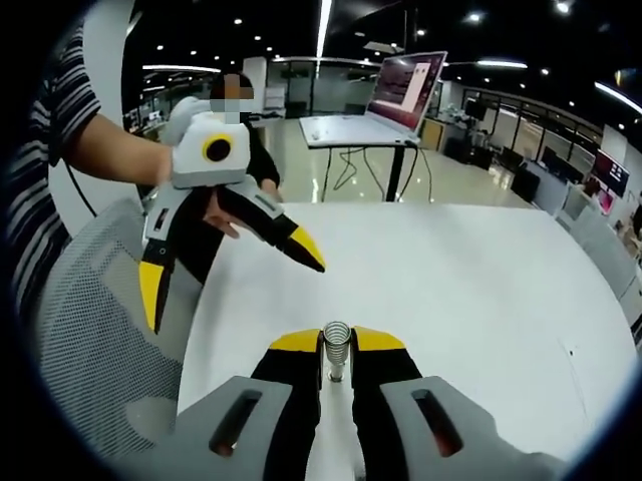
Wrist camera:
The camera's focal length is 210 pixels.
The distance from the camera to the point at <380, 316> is 0.25 metres.
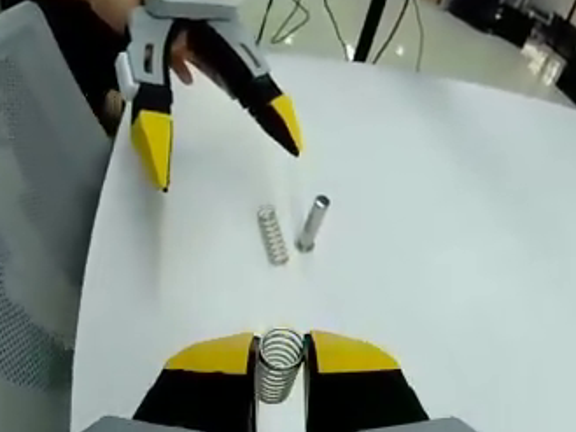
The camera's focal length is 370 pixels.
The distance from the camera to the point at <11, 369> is 0.19 metres.
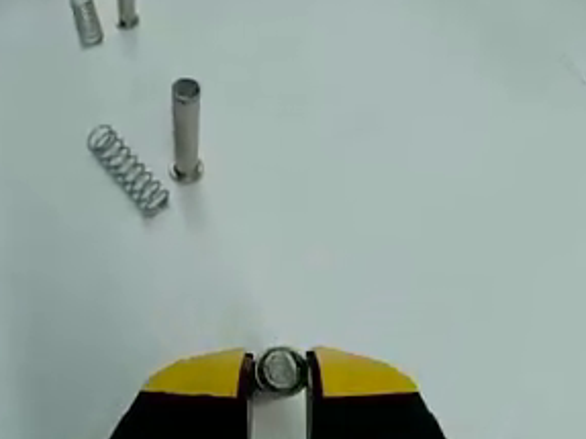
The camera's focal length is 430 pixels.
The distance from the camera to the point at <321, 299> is 0.19 metres.
